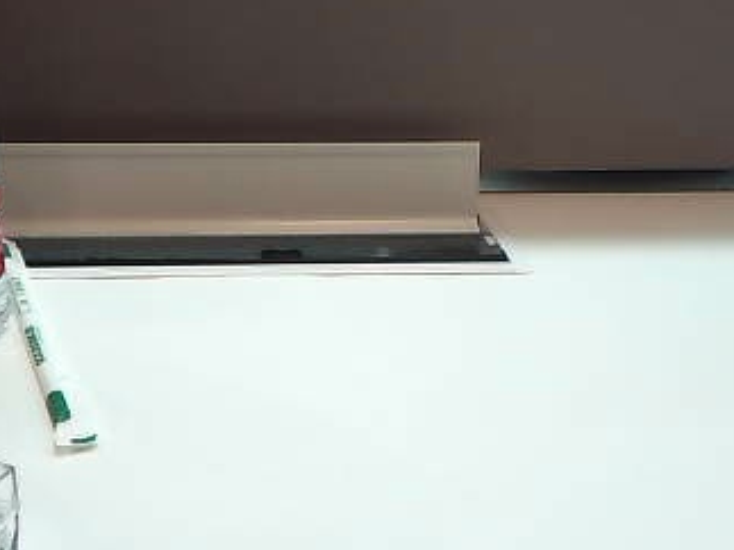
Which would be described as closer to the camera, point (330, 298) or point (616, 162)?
point (330, 298)

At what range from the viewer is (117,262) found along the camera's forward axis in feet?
2.161

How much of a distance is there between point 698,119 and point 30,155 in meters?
0.489

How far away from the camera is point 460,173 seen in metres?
0.746

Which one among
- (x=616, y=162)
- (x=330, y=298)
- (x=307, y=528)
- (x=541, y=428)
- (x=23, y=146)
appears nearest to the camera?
(x=307, y=528)

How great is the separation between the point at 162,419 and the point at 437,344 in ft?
0.527

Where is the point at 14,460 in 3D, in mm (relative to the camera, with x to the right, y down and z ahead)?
(-155, 81, 448)

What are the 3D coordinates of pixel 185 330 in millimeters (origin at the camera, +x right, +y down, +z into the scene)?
(-102, 31, 572)

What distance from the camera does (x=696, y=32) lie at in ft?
2.453

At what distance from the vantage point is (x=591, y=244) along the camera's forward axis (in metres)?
0.715

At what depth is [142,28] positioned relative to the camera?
0.699 m

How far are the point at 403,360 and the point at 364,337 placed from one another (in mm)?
33

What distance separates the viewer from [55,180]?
720 mm

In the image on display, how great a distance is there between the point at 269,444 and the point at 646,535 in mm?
163

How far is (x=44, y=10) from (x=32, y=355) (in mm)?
275

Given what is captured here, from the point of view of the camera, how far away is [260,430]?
1.571 ft

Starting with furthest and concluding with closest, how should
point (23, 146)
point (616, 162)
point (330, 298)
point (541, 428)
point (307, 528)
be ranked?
point (616, 162)
point (23, 146)
point (330, 298)
point (541, 428)
point (307, 528)

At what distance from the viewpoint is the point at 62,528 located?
40.6 cm

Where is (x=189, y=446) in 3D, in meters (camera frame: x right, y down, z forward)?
(-0.080, 0.077, 0.464)

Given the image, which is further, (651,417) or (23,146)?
(23,146)

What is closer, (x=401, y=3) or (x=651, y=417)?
(x=651, y=417)

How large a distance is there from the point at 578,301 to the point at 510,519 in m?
0.229

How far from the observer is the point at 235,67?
2.364ft
